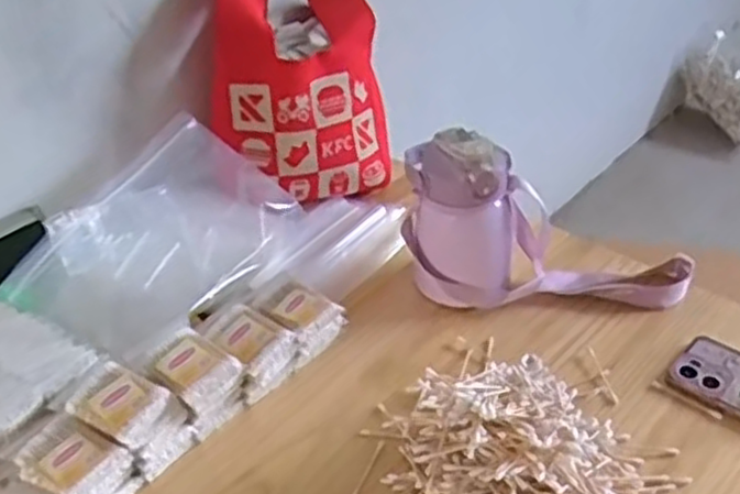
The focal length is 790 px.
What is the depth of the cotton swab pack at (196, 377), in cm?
70.1
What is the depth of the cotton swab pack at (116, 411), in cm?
67.2
